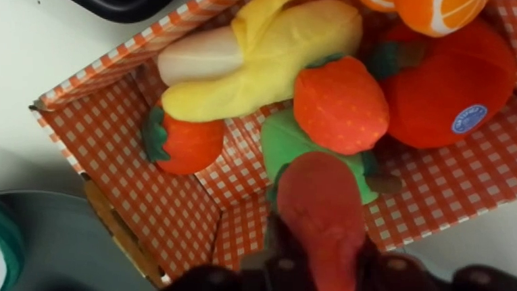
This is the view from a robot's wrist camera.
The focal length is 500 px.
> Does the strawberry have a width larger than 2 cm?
yes
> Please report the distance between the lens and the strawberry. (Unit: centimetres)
26.4
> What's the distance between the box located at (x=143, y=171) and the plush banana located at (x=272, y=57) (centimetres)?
11.2
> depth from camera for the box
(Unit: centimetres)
32.8
